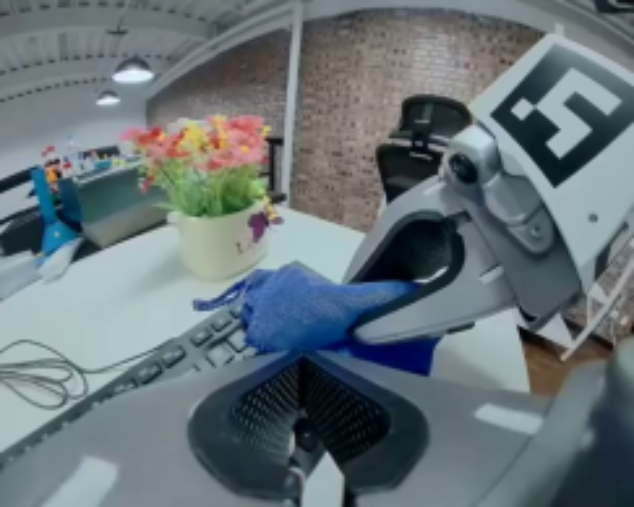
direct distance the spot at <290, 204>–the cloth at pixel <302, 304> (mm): 2441
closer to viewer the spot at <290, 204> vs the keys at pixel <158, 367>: keys at pixel <158, 367>
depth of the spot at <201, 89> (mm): 2469
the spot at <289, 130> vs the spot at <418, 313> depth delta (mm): 1868
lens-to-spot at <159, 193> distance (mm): 326
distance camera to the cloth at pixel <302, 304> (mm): 116
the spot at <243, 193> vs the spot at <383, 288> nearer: spot at <383, 288>
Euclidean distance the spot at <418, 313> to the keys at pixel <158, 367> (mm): 164
